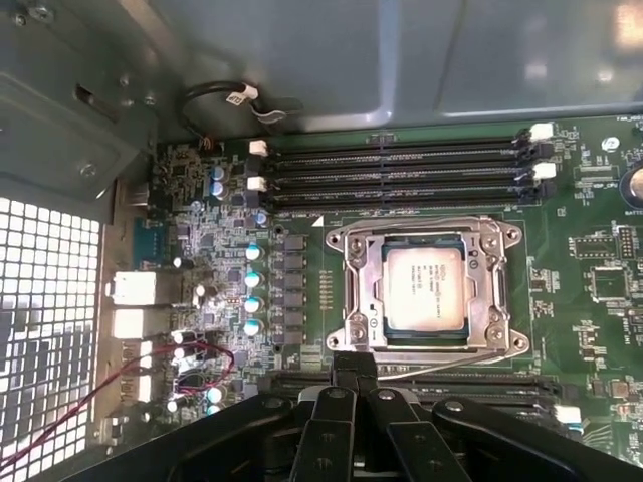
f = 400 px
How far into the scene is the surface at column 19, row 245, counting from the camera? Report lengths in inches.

6.2 inches

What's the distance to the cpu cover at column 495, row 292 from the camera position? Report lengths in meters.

0.199 meters

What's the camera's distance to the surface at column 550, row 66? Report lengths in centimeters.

16.8 centimeters

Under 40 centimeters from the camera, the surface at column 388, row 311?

yes

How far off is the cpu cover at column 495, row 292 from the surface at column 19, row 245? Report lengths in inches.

8.4 inches

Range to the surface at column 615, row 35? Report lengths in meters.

0.149 meters

